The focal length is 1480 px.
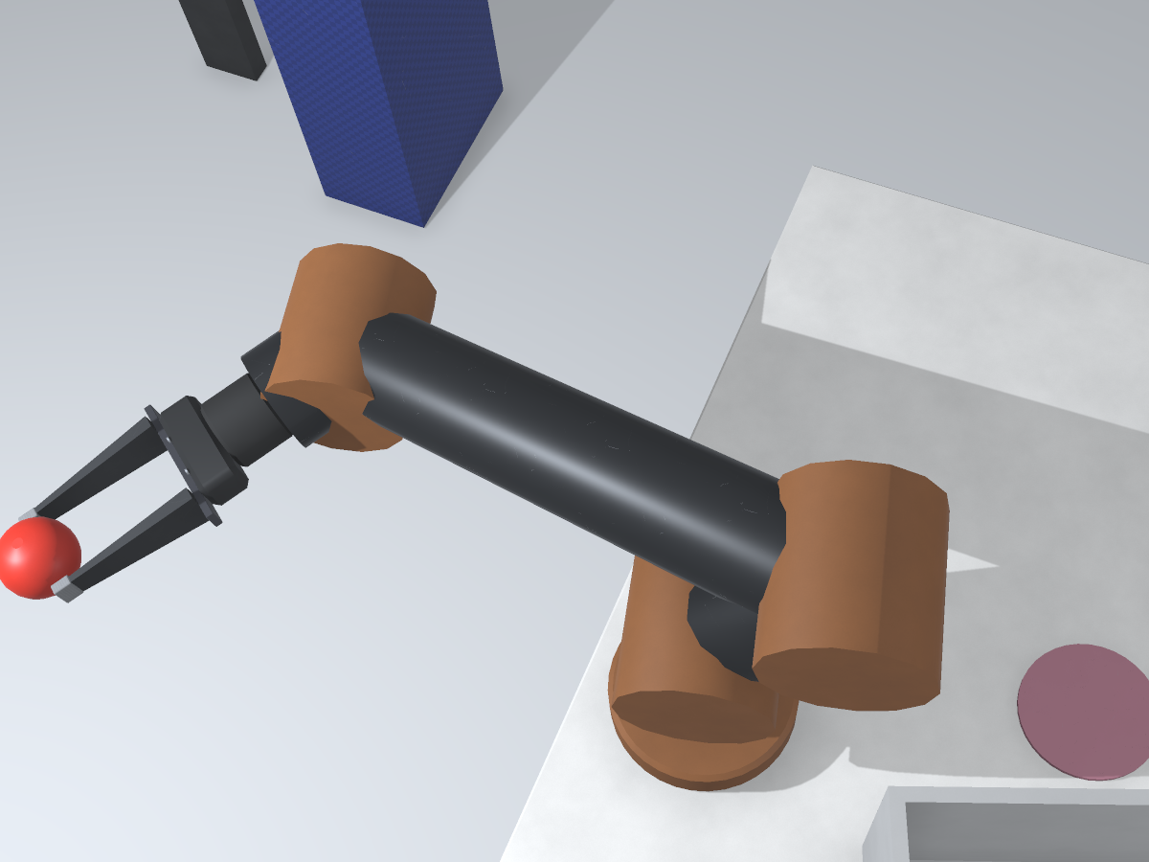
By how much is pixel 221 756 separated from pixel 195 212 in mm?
856

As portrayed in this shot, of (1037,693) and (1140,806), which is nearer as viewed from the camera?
(1140,806)

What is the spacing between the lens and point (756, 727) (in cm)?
97.7

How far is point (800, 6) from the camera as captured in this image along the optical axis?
7.775 ft

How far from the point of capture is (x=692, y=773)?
1074 millimetres

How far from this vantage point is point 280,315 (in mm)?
2167

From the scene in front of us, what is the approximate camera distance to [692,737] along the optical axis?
102.2cm

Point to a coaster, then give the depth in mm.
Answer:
[1086, 712], 1104 mm

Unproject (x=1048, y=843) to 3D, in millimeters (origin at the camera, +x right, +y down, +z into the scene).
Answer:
(321, 279, 1006)

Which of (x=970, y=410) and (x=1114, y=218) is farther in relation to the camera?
(x=1114, y=218)

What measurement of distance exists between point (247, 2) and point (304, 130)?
1.547ft

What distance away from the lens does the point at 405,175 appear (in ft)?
6.921

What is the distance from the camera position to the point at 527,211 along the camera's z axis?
2.221 meters

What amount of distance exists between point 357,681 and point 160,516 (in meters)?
0.864

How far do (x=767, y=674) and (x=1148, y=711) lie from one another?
0.387m

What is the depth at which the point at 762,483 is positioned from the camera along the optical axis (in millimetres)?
913

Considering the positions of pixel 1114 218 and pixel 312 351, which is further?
pixel 1114 218

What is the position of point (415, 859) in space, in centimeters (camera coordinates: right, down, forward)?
(-19.2, 51.5, 178.4)
